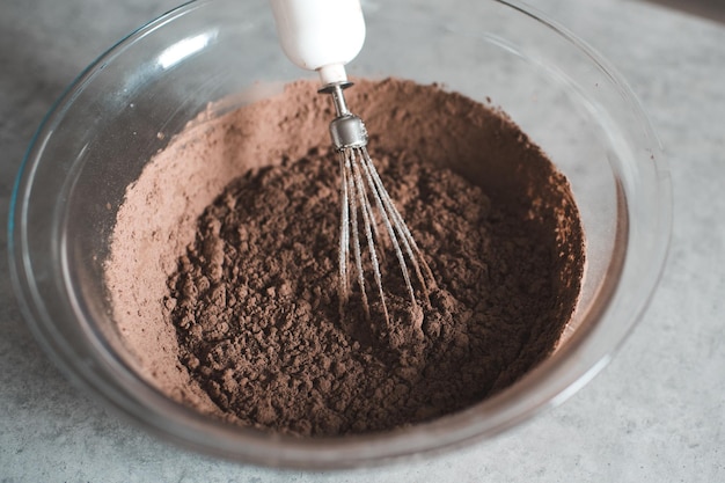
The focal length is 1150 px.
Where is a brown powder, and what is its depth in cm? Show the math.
Location: (292, 264)
Endpoints: (111, 285), (580, 240)
Size in the image = √((580 − 111)² + (285 − 240)²) = 471 px
True size ≈ 18.4 cm
Distance = focal length × true size ÷ size in the image = 1150 × 18.4 ÷ 471 = 44.9 cm
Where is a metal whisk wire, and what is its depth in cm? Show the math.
Location: (370, 214)
Endpoints: (335, 85), (388, 323)
Size in the image = √((388 − 335)² + (323 − 85)²) = 244 px
True size ≈ 9.6 cm
Distance = focal length × true size ÷ size in the image = 1150 × 9.6 ÷ 244 = 45.2 cm
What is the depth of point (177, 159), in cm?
47.3
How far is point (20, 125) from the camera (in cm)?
51.2
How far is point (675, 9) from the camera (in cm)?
56.9
